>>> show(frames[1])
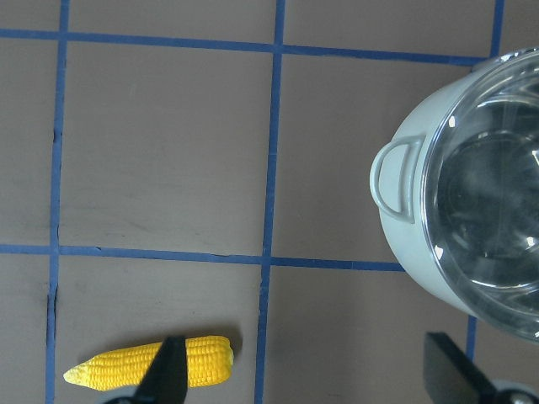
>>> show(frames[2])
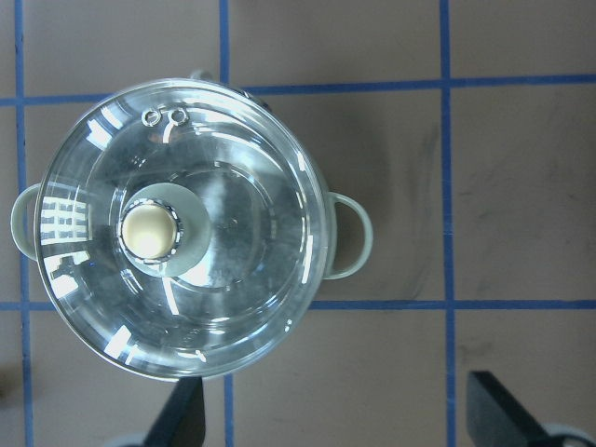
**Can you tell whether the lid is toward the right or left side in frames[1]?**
right

